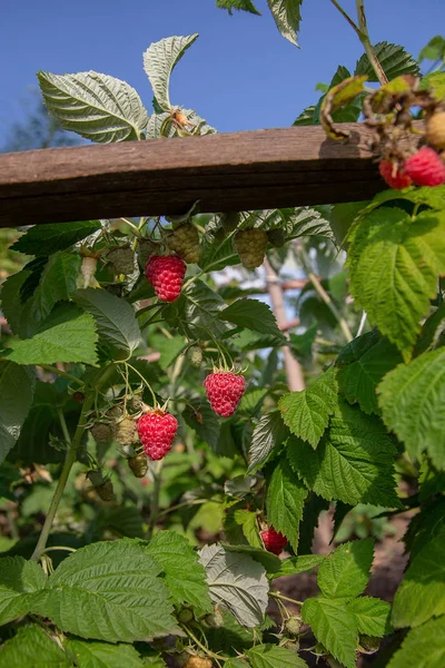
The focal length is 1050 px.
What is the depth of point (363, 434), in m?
0.480
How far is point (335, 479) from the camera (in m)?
0.482
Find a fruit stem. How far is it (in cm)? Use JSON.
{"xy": [70, 462], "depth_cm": 52.7}
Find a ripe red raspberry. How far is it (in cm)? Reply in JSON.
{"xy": [157, 433], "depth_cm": 48.9}
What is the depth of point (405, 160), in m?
0.406
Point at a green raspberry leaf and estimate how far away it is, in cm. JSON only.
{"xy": [108, 595], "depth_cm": 44.7}
